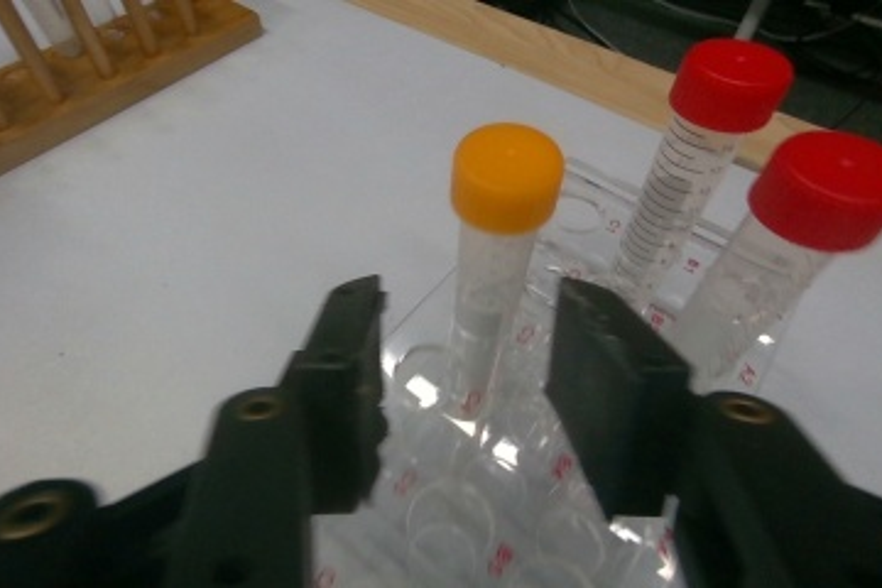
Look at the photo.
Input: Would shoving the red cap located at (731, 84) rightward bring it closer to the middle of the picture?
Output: no
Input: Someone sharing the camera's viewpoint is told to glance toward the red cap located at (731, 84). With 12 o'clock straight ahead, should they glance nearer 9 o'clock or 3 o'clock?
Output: 3 o'clock
